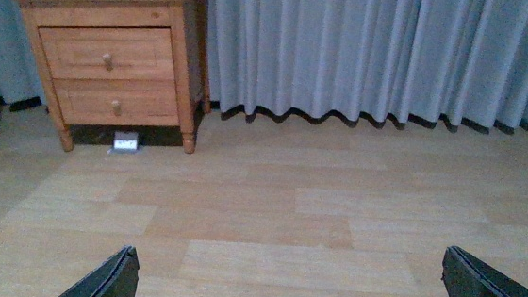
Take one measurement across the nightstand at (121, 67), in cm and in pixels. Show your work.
Actual size ≈ 55.2 cm
Edge pixels: (38, 67), (206, 67)
Size in pixels = 206 − 38 = 168 px
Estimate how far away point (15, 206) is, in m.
1.043
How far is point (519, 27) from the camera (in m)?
1.180
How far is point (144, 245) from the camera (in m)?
0.911
